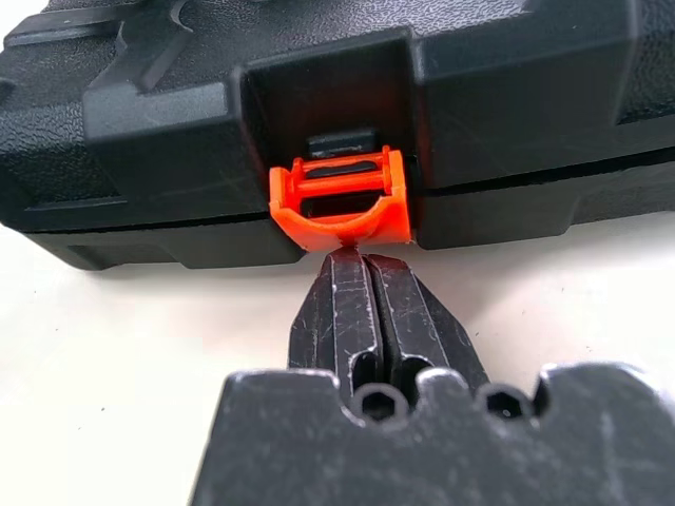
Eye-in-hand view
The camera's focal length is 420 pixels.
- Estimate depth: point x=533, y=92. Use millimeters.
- 69 mm.
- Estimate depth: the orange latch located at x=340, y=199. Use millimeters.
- 86 mm.
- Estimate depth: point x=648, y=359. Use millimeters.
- 92 mm.
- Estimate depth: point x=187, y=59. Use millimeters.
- 88 mm.
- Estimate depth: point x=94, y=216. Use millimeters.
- 103 mm.
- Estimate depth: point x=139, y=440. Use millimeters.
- 109 mm.
